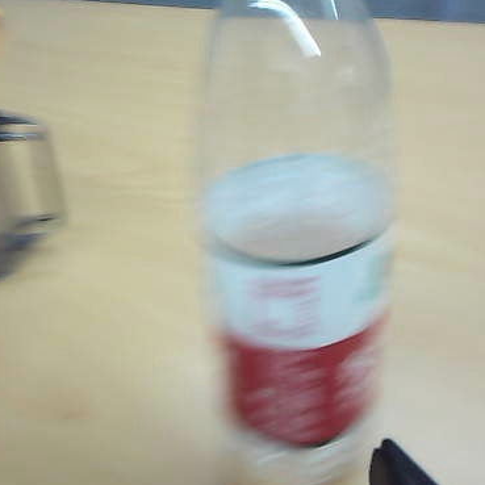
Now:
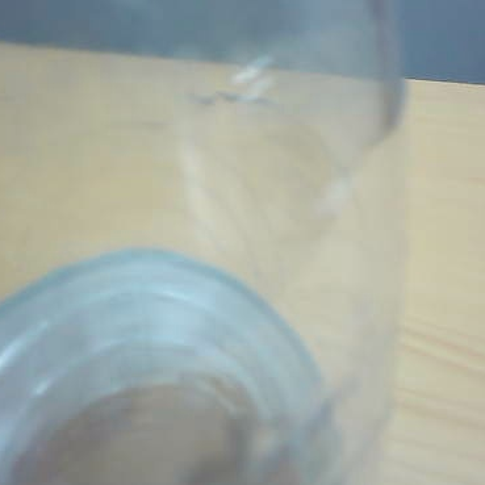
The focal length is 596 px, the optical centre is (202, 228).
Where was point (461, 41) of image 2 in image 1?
out of view
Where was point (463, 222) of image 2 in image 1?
[483, 142]
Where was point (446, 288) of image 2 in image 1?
[456, 188]
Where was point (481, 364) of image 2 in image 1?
[467, 234]
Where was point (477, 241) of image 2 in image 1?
out of view
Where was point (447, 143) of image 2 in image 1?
out of view
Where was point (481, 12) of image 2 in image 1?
out of view
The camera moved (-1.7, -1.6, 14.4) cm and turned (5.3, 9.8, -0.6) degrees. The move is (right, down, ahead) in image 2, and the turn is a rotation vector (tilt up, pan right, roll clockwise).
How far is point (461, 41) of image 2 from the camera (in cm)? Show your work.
In image 1: out of view, so can't triangulate
Depth ≈ 152.2 cm
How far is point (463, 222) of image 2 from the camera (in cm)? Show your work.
In image 1: (483, 142)
Lens distortion: small
Without the rotation = (483, 142) rotated by (-5.3, -9.8, 0.6) degrees = (365, 204)
Parallax in x = 365 − 463 = -98 px
Pixels from centre = 365 − 202 = 163 px
Depth = (focal length × move right − pixels from centre × move ahead) ÷ parallax = (596 × (-1.7) − 163 × 14.4) ÷ (-98) = (-1013.2 − 2347.2) ÷ (-98) = -3360.4 ÷ (-98) = 34.3 cm
